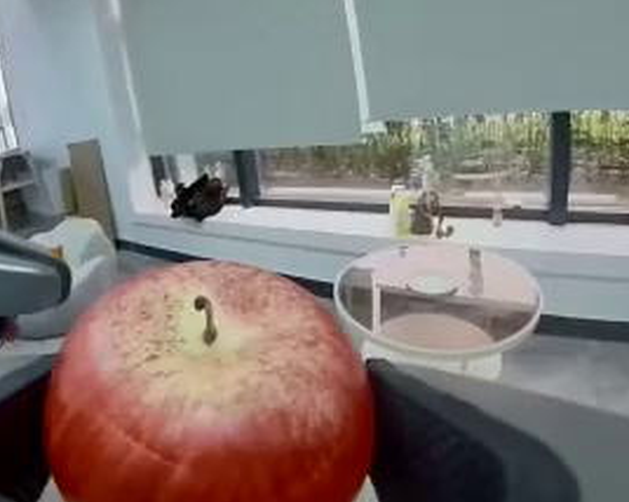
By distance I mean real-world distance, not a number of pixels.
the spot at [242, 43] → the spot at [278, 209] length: 1.11 m
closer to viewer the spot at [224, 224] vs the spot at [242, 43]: the spot at [242, 43]
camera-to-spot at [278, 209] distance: 2.37 m
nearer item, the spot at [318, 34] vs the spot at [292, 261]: the spot at [318, 34]
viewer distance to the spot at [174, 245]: 2.66 m
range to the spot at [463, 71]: 1.56 m
